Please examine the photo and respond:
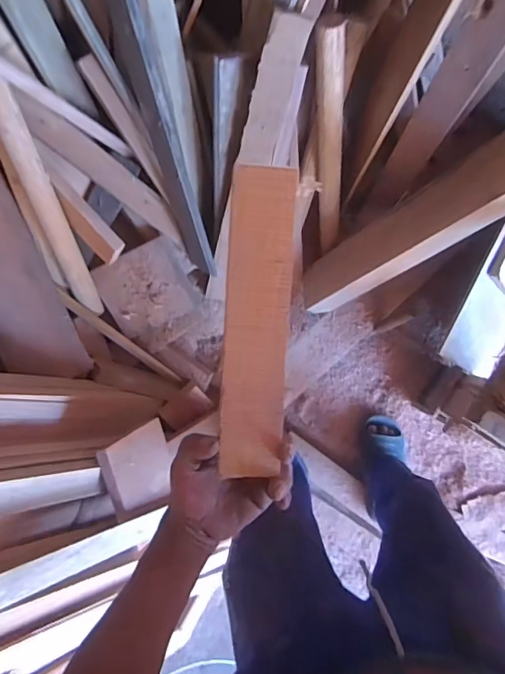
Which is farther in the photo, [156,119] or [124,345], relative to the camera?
[124,345]

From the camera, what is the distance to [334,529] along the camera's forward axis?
1276mm

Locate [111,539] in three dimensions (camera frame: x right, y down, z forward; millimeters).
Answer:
(-238, 340, 808)

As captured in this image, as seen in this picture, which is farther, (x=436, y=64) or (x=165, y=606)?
(x=436, y=64)

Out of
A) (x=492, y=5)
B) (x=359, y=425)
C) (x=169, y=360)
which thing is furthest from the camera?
(x=359, y=425)

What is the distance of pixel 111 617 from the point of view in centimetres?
42.9

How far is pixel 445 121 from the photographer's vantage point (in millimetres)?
758

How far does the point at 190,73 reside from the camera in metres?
0.826

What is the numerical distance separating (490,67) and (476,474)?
103.8 cm

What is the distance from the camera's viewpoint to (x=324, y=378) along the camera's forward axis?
129.5 centimetres

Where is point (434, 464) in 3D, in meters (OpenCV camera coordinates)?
(0.499, 0.348, 1.292)

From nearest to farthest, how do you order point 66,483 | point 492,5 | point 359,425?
point 492,5 < point 66,483 < point 359,425

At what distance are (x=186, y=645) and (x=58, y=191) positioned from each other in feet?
4.092

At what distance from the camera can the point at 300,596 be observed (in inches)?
23.30

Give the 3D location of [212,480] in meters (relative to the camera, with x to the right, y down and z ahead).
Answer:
(-0.039, 0.139, 0.462)

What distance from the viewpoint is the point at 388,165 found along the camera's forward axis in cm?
94.2

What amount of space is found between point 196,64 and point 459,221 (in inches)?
21.95

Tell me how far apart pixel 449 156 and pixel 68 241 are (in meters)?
0.873

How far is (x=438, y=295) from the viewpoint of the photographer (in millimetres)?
1206

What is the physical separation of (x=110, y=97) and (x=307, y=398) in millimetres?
860

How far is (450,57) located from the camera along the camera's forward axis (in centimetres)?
65.6

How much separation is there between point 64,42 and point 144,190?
29.0 centimetres

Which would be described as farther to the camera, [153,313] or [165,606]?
[153,313]
